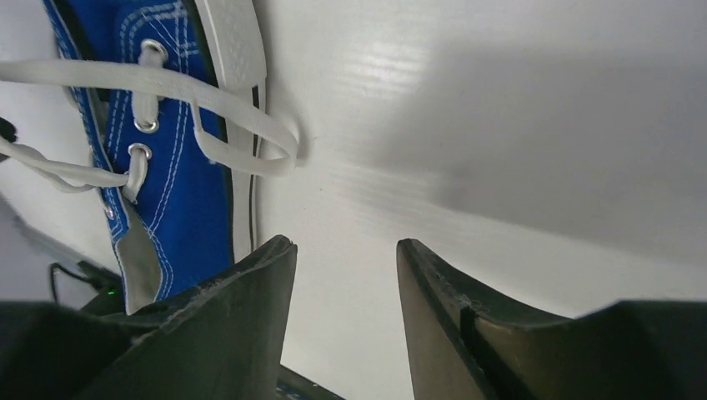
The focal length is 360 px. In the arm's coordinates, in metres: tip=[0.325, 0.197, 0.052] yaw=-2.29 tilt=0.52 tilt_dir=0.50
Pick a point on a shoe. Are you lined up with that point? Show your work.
Shoe: pixel (160, 68)
Going straight down, the gripper lands at: (382, 191)
Gap right in the image: about -0.079 m
Gap up in the image: about 0.060 m
Image right, in the arm's axes = (cos(yaw), sin(yaw)) = (cos(-2.29), sin(-2.29)) = (-0.659, -0.752)
Image up, in the arm's axes = (-sin(yaw), cos(yaw)) = (0.752, -0.659)
Move = gap right * image right + gap up * image up = -0.079 * (-0.659, -0.752) + 0.060 * (0.752, -0.659) = (0.097, 0.020) m
Target = tip + move = (0.325, 0.197) + (0.097, 0.020) = (0.422, 0.217) m
Distance to move = sqrt(0.097^2 + 0.020^2) = 0.099 m
Lined up (within 0.02 m)? 0.099 >= 0.02, so no
